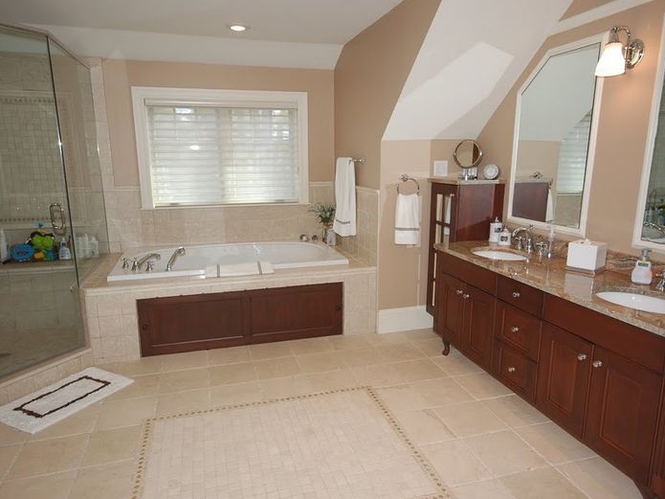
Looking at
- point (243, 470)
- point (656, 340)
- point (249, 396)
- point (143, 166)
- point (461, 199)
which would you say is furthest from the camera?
point (143, 166)

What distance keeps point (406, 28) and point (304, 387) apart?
2.54 m

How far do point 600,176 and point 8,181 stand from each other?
13.4 ft

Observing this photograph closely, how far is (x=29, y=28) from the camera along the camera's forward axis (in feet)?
9.62

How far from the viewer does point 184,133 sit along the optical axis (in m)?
4.32

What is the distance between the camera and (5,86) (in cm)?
320

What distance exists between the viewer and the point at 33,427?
8.09ft

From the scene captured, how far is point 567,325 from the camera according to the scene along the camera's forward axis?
2.20 metres

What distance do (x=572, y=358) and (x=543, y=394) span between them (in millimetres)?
323

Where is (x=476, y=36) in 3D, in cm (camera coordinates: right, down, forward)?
(92, -136, 286)

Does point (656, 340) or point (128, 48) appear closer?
point (656, 340)

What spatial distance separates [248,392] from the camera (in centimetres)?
289

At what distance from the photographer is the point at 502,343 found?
2694 millimetres

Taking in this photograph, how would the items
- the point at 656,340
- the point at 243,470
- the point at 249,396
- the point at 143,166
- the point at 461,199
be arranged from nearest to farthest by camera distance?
the point at 656,340 < the point at 243,470 < the point at 249,396 < the point at 461,199 < the point at 143,166

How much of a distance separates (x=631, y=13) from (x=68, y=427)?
384 cm

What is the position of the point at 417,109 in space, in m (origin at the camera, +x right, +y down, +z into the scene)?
(0.64, -1.05, 3.34)

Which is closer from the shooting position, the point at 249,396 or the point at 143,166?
the point at 249,396

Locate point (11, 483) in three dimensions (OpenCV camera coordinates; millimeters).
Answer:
(-1531, 1112, 2061)

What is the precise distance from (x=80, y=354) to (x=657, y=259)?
368 centimetres

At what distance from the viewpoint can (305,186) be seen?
185 inches

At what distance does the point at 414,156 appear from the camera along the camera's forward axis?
11.9 feet

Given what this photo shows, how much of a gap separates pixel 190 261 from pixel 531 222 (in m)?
3.07

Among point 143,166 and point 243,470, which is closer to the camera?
point 243,470
